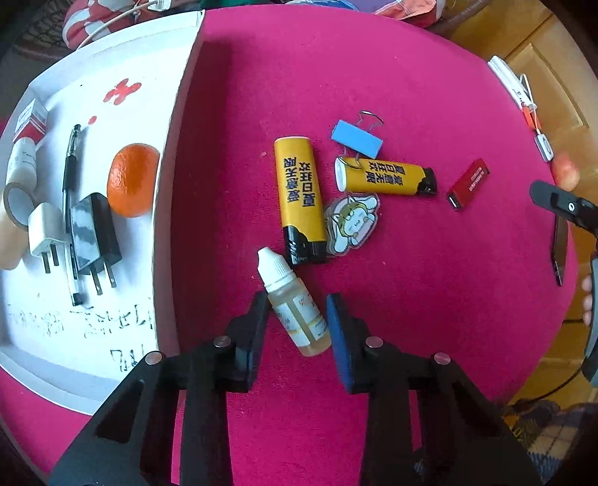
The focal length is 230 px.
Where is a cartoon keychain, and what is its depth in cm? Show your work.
Position in the image: (351, 224)
Edges: (351, 195), (355, 248)
Size in the image = √((355 − 351)² + (248 − 195)²) = 53 px
Real size ≈ 3.1 cm
Distance = focal length × real size ÷ size in the image = 230 × 3.1 ÷ 53 = 13.5 cm
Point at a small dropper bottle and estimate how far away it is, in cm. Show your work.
Position in the image: (290, 295)
Edges: (273, 311), (308, 291)
Size in the image = √((308 − 273)² + (311 − 291)²) = 40 px
Real size ≈ 1.9 cm
Distance = focal length × real size ÷ size in the image = 230 × 1.9 ÷ 40 = 10.9 cm
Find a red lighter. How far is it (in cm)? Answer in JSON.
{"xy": [469, 183], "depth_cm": 15.1}
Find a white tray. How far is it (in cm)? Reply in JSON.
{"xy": [165, 194], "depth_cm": 9.9}
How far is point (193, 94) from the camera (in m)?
0.13
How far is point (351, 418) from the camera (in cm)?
11.9
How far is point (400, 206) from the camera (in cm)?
14.5
